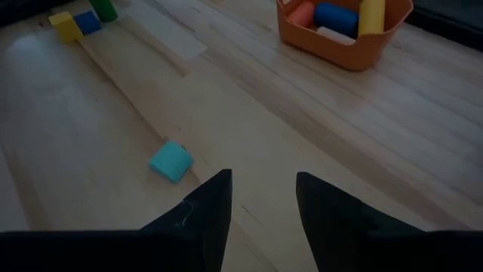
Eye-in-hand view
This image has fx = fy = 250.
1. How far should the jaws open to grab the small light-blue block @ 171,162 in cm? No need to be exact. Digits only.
3
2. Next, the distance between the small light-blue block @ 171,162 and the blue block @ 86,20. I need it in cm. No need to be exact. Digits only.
32
